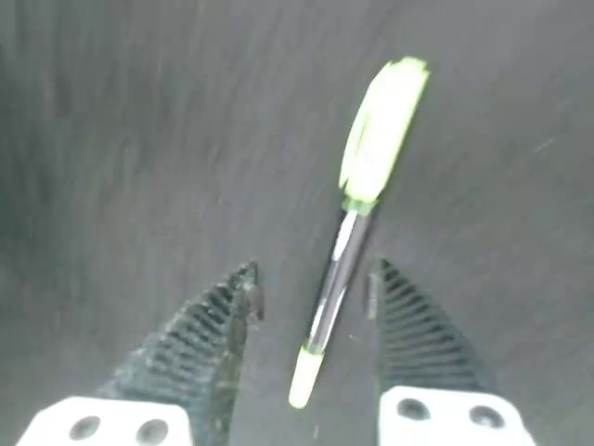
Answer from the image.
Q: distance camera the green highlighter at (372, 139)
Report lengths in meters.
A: 0.149 m
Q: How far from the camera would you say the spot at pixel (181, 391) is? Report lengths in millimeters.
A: 85 mm
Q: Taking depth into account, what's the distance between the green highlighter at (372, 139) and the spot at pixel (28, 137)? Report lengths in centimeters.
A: 12.4 cm
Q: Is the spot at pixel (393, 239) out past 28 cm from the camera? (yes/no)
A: no
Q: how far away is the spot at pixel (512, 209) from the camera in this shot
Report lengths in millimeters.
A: 160 mm
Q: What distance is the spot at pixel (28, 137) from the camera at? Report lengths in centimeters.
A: 15.3 cm
